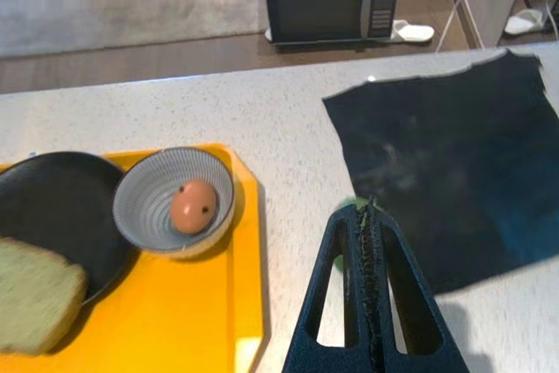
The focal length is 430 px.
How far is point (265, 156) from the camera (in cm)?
48.7
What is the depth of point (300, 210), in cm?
45.6
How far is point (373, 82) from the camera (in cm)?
52.6
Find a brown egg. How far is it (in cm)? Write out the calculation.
Location: (191, 211)
Edges: (181, 232), (206, 182)
Apparent size = sqrt((206 - 181)^2 + (232 - 182)^2) = 56 px
Real size ≈ 5.4 cm
Distance = focal length * real size / apparent size = 430 * 5.4 / 56 = 41.5 cm
